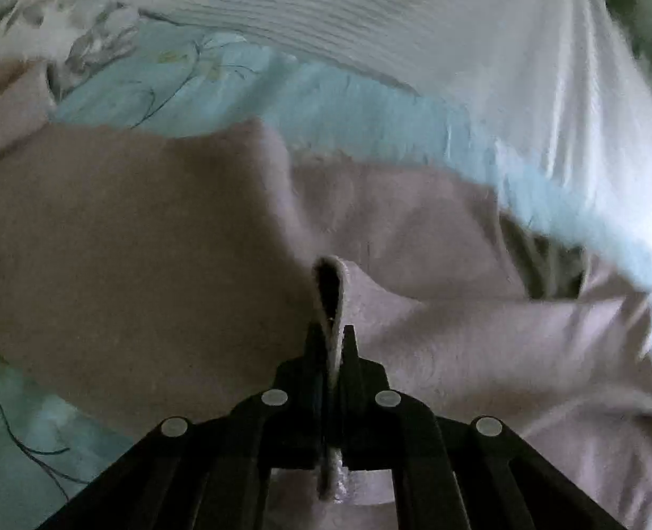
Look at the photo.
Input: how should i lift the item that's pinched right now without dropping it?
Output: keep a firm grip on the fold and raise it slowly so the fabric doesn't slip out.
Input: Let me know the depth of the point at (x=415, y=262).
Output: 214 millimeters.
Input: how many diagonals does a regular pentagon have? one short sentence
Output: a regular pentagon has five diagonals.
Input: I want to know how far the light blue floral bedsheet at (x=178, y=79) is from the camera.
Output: 223 millimeters.
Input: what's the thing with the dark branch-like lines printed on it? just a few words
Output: a patterned bedsheet
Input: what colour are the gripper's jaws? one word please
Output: black
